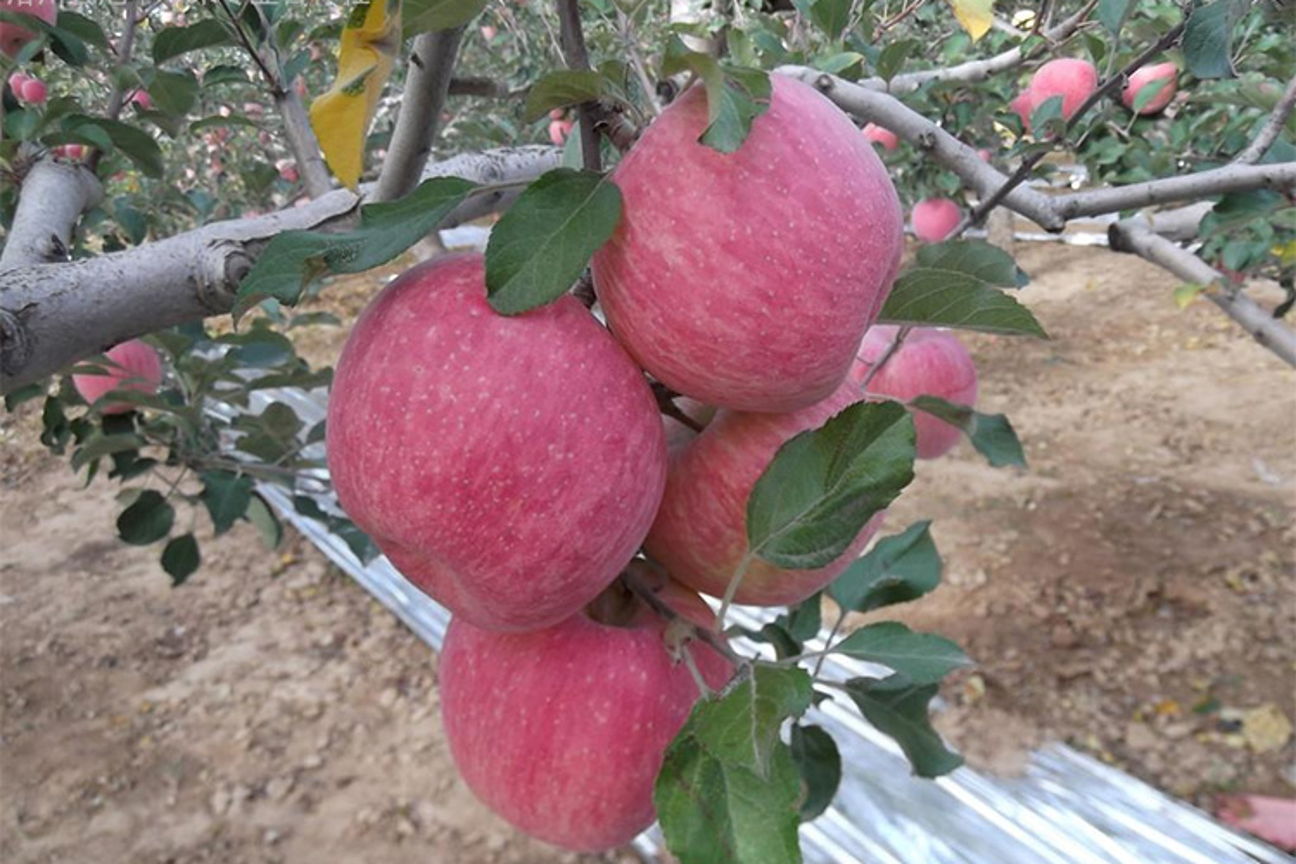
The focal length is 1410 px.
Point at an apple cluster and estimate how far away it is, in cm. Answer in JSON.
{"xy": [597, 462], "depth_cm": 34.4}
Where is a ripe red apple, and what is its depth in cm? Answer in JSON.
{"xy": [493, 448], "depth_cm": 34.0}
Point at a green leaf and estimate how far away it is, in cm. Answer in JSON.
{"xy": [349, 246], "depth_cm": 33.1}
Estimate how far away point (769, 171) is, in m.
0.33
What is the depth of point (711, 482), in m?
0.40
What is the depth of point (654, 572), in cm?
43.4
